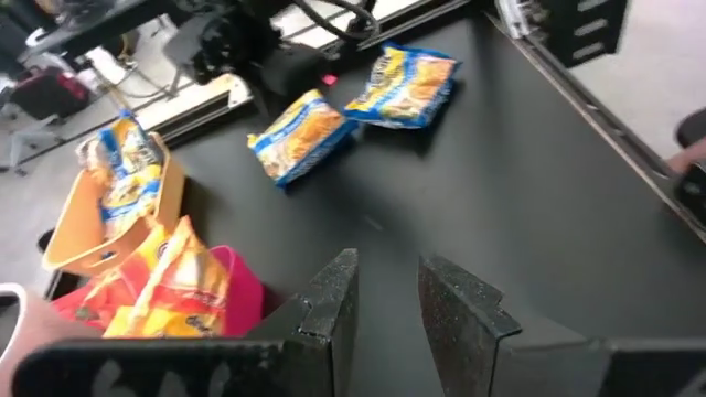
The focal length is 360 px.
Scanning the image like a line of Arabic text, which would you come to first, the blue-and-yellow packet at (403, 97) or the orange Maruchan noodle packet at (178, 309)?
The blue-and-yellow packet
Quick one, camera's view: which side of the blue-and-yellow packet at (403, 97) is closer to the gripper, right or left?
Left
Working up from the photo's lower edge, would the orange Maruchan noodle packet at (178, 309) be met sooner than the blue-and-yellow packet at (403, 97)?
Yes
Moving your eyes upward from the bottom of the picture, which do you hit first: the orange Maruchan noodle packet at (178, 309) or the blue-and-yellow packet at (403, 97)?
The orange Maruchan noodle packet
